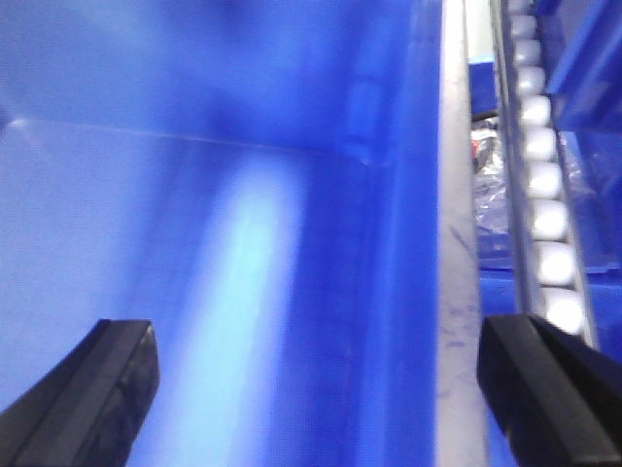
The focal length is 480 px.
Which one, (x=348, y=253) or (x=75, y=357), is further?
(x=348, y=253)

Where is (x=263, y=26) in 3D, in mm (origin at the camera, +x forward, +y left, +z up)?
(283, 26, 111)

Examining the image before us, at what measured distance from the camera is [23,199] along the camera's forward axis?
0.36m

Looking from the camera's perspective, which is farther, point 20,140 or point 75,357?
point 20,140

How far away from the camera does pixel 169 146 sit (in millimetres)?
378

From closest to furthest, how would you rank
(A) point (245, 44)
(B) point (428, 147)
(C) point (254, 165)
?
(B) point (428, 147) < (A) point (245, 44) < (C) point (254, 165)

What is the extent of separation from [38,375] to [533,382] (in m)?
0.30

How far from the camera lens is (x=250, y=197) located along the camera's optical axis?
1.174 ft

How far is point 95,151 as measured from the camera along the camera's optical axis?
14.84 inches

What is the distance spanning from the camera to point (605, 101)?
1.244 feet

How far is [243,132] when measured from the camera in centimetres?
36.9

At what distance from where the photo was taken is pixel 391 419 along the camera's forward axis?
0.15m

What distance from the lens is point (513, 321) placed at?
107 millimetres

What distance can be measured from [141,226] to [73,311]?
7.1 centimetres

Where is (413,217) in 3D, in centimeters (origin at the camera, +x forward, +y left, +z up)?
(18.0, -3.9, 0.0)

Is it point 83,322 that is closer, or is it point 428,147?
point 428,147

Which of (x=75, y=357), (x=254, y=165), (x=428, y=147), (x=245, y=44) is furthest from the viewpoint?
(x=254, y=165)

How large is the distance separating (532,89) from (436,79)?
0.955ft

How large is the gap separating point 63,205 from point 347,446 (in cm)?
25.7

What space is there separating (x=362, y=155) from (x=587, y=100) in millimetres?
187

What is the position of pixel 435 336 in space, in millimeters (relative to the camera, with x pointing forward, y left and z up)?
(158, -42, -40)

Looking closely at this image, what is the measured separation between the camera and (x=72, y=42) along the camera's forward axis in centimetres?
31.0

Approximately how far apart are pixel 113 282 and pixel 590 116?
0.39m
